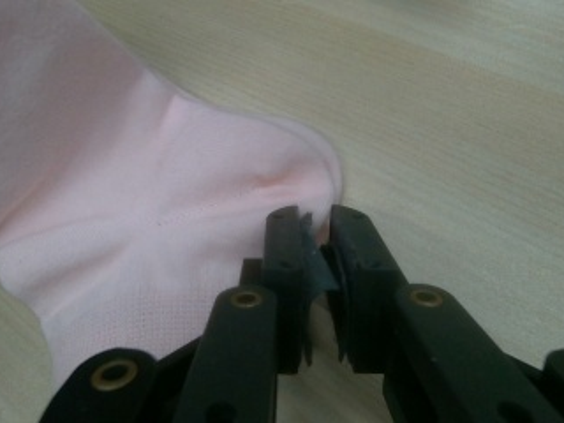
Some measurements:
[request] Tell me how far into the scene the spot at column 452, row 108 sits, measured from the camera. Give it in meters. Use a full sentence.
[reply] The spot at column 452, row 108 lies at roughly 0.123 m from the camera.
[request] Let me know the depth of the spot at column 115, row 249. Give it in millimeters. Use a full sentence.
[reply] Along the camera's viewing axis, the spot at column 115, row 249 is 112 mm out.
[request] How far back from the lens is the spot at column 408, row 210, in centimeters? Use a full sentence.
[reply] Measured from the camera, the spot at column 408, row 210 is 11.6 cm away.
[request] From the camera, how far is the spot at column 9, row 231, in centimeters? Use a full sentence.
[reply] Looking through the camera, the spot at column 9, row 231 is about 12.2 cm away.
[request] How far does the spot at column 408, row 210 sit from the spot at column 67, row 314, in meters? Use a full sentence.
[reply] As the crow flies, the spot at column 67, row 314 to the spot at column 408, row 210 is 0.104 m.
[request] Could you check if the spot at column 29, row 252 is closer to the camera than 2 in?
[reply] nope
